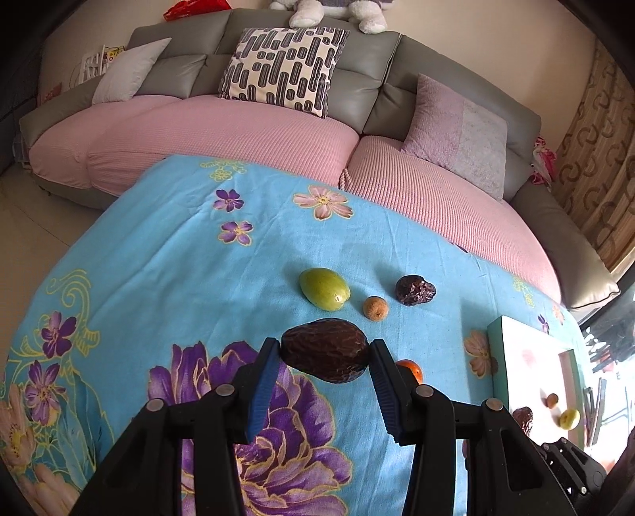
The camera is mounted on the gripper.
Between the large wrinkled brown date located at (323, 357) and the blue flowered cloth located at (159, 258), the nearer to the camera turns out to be the large wrinkled brown date.
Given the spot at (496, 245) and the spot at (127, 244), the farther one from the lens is the spot at (496, 245).
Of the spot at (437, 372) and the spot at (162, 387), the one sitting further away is the spot at (437, 372).
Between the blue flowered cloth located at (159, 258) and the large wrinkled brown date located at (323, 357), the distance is 0.21 meters.
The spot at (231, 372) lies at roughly 0.17 meters from the camera.
